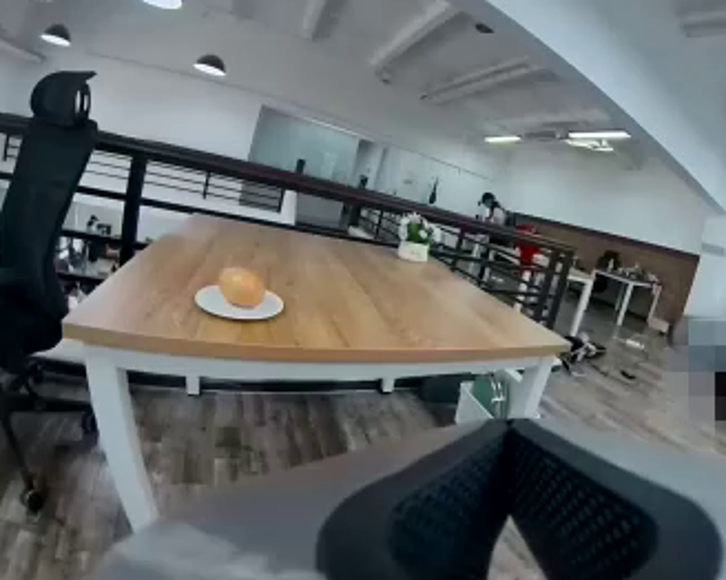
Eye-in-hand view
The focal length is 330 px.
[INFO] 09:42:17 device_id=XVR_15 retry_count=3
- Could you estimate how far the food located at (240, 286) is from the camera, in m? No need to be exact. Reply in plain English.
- 0.6 metres.
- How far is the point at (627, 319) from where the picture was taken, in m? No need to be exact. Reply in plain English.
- About 4.0 metres from the camera.
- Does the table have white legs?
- Yes, it does.
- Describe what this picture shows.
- A wooden table with white legs stands beside a black railing in an office-like space, with a round orange-brown item on a white plate, a small pot of white flowers, and a black chair to the left.
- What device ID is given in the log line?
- XVR_15
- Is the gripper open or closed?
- The gripper is open, with a gap between its two black fingers.
